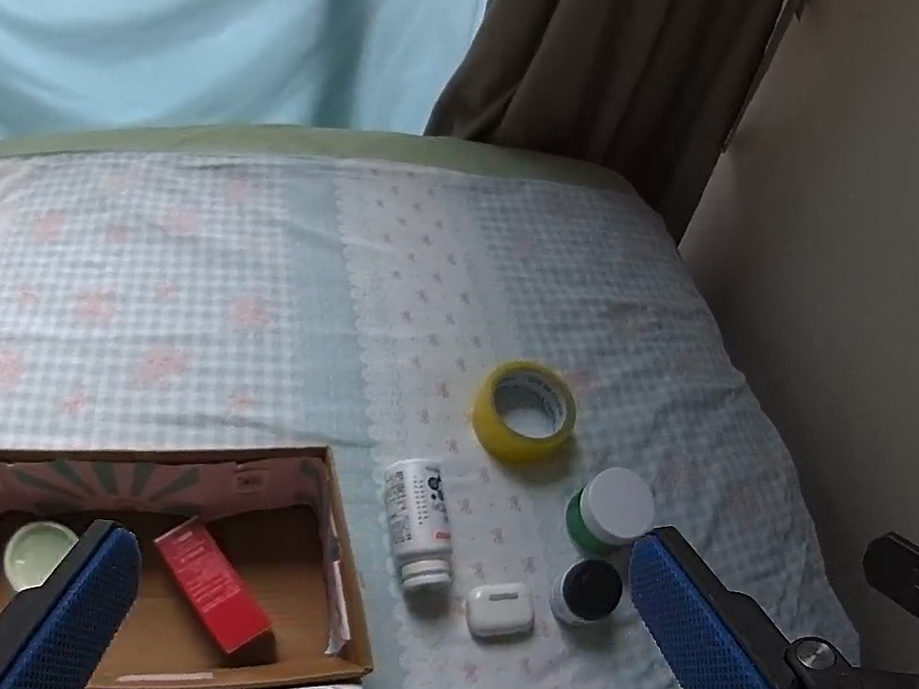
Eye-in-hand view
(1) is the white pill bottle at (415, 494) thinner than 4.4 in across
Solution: Yes
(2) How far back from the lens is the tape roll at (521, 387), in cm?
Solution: 59.5 cm
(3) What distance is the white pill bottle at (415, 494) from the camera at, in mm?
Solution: 472 mm
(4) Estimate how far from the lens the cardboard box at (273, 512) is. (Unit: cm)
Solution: 48.1 cm
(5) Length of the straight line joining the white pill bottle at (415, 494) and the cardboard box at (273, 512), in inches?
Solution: 4.8 in
